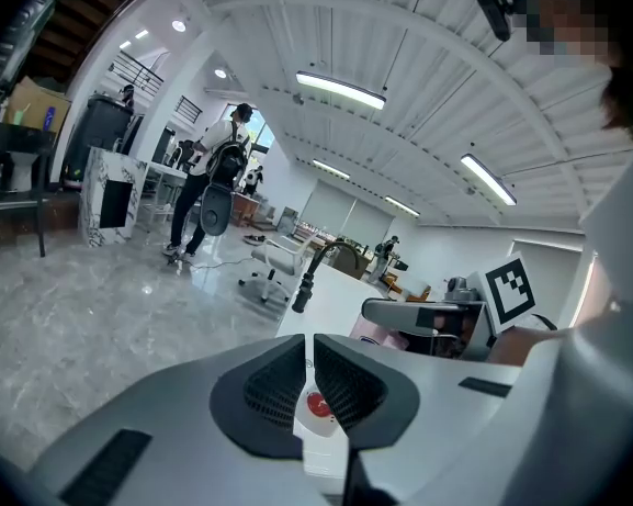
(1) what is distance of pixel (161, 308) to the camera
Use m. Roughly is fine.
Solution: 0.80 m, roughly.
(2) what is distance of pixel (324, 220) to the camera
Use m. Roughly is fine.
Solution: 4.73 m, roughly.
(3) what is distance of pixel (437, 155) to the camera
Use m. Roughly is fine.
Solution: 2.24 m, roughly.
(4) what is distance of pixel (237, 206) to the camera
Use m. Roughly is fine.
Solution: 3.76 m, roughly.
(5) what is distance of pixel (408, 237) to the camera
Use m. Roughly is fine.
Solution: 4.91 m, roughly.
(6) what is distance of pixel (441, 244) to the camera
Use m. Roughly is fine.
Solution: 4.25 m, roughly.
